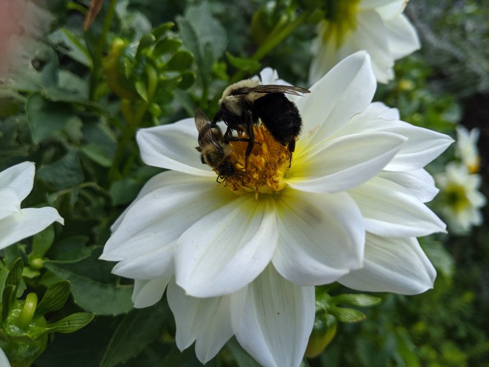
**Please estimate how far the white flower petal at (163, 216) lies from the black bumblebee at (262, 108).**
Looks like 3.7 cm.

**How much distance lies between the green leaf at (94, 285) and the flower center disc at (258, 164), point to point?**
They're about 5.0 cm apart.

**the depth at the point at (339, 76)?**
About 17.6 cm.

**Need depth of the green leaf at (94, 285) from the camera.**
It's roughly 17.6 cm from the lens.

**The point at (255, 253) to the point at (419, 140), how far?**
Around 5.1 cm, point to point.

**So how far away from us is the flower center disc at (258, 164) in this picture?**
Roughly 17.8 cm.

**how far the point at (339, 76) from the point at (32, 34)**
Somewhere around 9.4 cm.

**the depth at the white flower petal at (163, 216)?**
Estimated at 16.9 cm.

